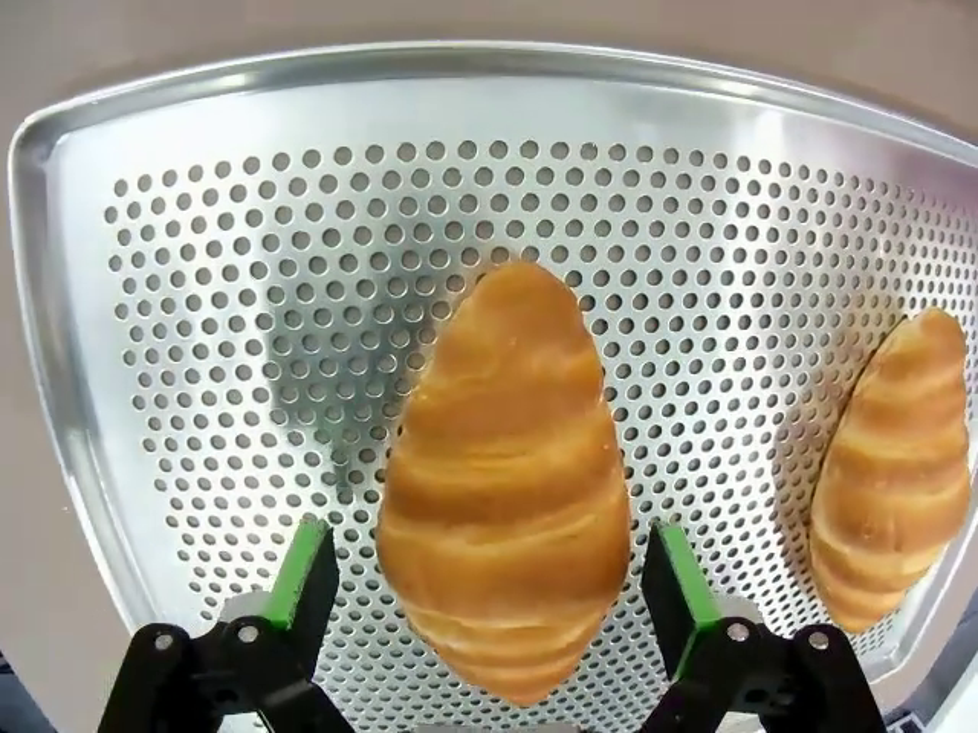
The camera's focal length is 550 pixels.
the bread seen at (505, 523)_width (centimeters): 6
distance camera to the large perforated metal tray (centimeters): 13
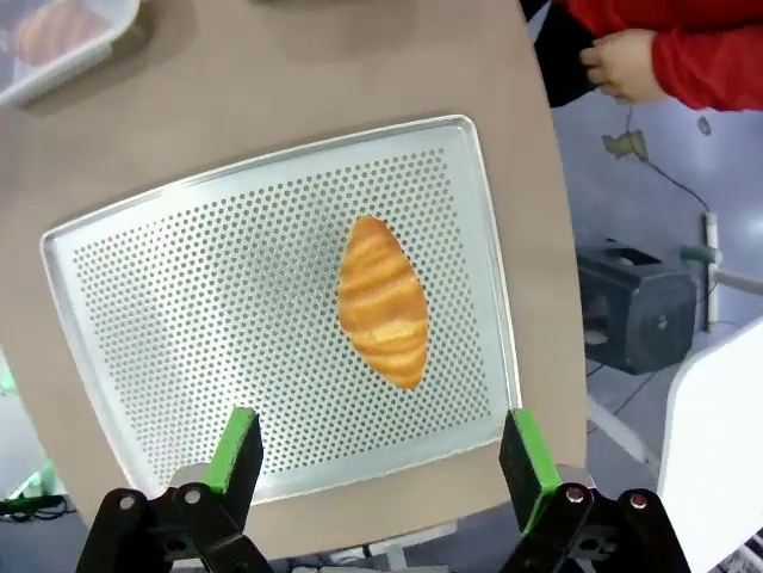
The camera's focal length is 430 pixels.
distance camera to the bread seen at (383, 303) (centimeters): 32
